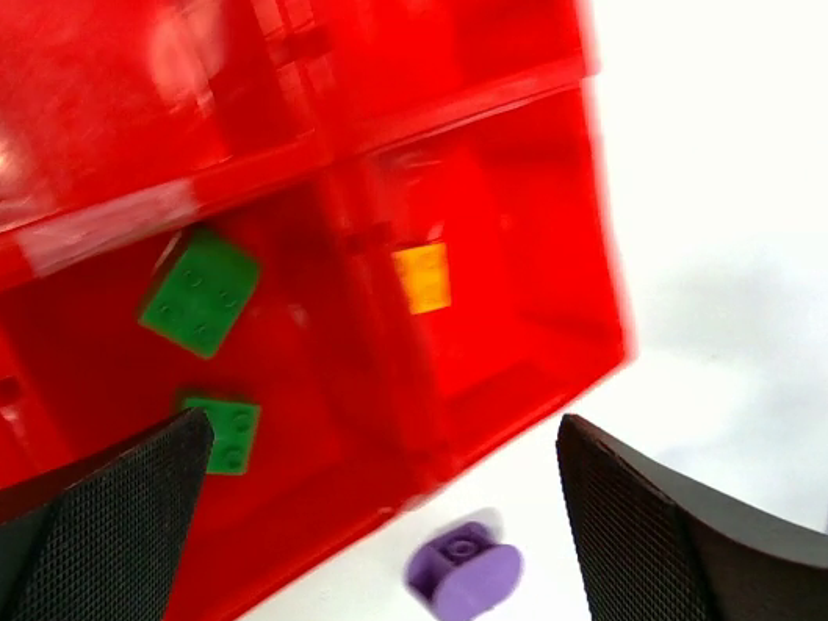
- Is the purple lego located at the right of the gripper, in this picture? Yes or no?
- Yes
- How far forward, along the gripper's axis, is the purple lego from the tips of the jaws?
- About 3.5 cm
